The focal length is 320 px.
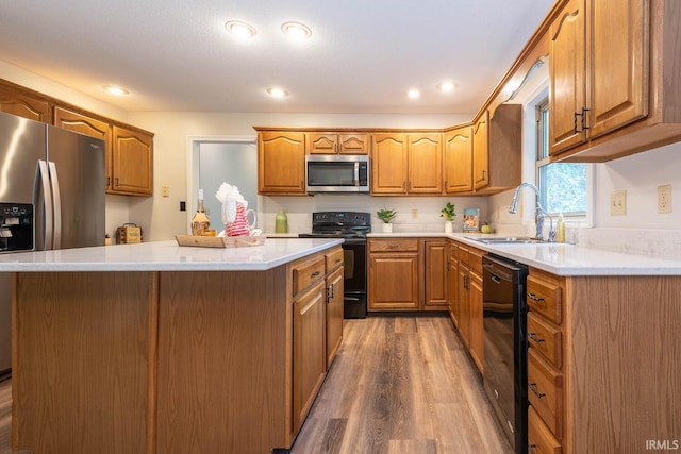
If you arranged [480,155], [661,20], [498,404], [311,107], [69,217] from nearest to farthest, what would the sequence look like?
[661,20], [498,404], [69,217], [480,155], [311,107]

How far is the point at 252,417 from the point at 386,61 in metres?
2.68

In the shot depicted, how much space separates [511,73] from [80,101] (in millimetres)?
4092

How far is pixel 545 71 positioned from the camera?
2.48m

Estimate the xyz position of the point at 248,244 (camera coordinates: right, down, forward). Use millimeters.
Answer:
(-477, 88, 1652)

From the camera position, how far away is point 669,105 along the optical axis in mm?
988

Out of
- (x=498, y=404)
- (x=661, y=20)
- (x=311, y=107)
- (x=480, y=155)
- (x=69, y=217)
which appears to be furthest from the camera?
(x=311, y=107)

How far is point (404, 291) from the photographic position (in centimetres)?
342

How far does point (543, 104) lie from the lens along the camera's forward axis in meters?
2.69

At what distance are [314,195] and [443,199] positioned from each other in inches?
63.5

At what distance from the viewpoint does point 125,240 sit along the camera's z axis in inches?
146

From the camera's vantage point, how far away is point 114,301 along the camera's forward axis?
4.06ft

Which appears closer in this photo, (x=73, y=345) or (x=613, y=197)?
(x=73, y=345)

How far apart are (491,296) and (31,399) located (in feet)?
6.81

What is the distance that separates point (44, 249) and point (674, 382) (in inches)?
133

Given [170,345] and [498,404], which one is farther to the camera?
[498,404]

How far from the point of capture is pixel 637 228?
58.0 inches

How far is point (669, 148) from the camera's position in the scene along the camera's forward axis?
132 centimetres

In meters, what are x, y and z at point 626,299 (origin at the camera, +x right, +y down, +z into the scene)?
(0.90, 0.23, 1.00)

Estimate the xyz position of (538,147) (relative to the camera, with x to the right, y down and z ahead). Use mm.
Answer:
(1731, -696, 2779)

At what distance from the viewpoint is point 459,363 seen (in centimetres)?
228

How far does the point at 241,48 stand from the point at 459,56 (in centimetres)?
176

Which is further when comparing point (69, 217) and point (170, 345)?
point (69, 217)
